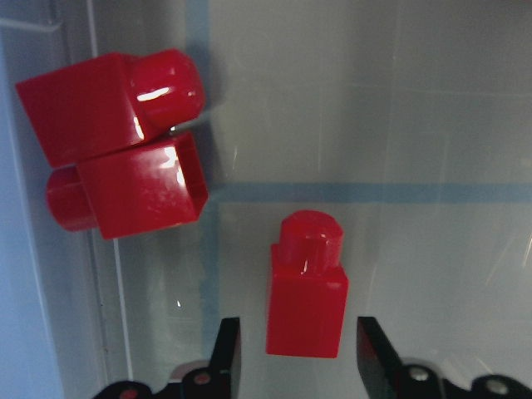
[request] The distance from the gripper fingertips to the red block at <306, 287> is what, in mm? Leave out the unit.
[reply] 28
